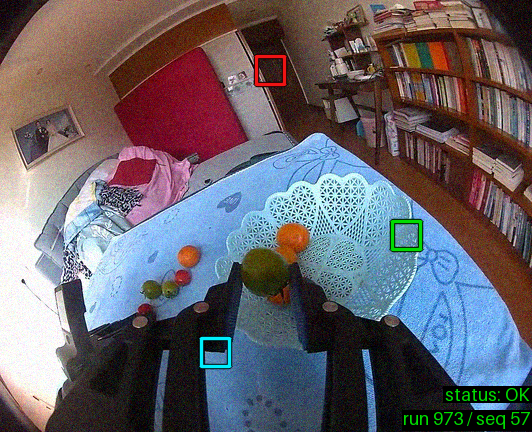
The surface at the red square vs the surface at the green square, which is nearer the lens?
The surface at the green square is closer.

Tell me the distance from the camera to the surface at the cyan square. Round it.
20 centimetres or so.

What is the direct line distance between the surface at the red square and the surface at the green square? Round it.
Somewhere around 562 centimetres.

